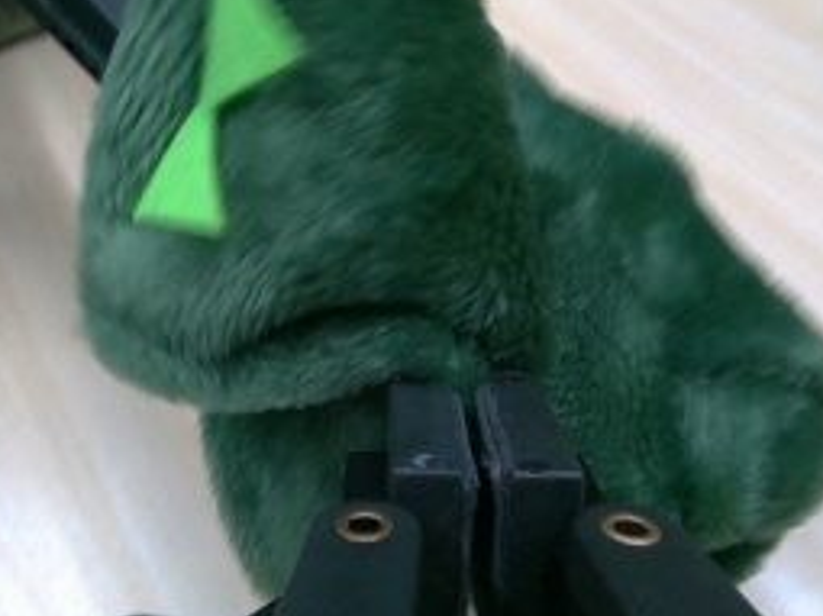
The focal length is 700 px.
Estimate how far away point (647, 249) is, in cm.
11.9
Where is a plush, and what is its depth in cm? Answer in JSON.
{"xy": [466, 237], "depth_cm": 9.3}
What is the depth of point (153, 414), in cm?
19.8
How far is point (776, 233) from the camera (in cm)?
21.6
